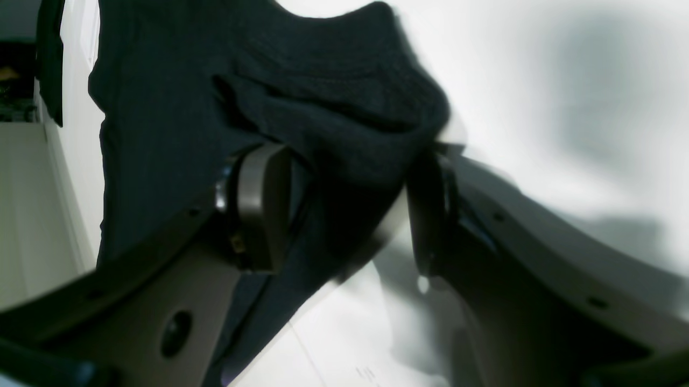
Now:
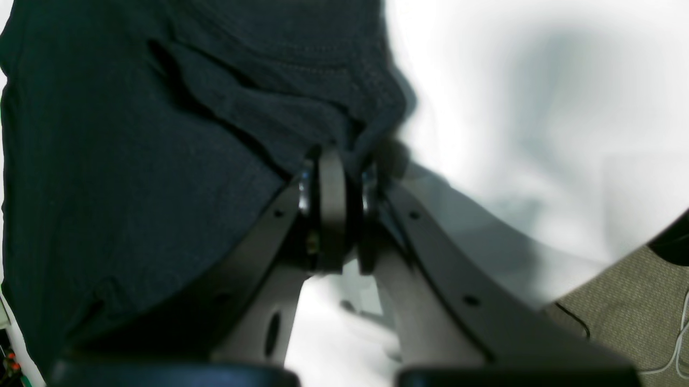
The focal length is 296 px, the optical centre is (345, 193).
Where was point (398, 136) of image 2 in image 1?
moved
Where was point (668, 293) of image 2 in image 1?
out of view
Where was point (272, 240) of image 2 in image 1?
on the gripper
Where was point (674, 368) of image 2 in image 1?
out of view
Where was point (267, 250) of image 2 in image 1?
on the gripper
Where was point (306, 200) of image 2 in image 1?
on the gripper
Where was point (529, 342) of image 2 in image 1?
on the gripper
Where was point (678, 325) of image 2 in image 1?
out of view
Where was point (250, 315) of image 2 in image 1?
on the gripper
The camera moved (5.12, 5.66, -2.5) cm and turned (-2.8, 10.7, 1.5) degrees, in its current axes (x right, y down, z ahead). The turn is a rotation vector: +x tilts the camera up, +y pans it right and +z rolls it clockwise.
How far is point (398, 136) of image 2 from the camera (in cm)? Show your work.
Match in image 1: it moved, so can't triangulate
Depth by eye ≈ 10.7 cm
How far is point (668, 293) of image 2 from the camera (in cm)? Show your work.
Match in image 1: out of view, so can't triangulate
Depth by eye ≈ 62.0 cm
